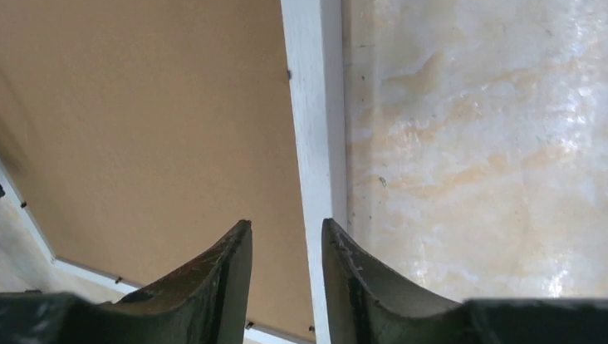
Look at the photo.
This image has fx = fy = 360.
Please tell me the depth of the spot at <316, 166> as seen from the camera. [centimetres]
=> 19.2 centimetres
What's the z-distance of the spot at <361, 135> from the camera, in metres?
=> 0.194 metres
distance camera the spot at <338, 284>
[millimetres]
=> 100 millimetres
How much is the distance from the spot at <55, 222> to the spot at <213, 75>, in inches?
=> 10.8 inches
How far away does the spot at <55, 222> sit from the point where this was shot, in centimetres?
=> 35.1 centimetres
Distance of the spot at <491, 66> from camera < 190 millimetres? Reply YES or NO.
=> YES
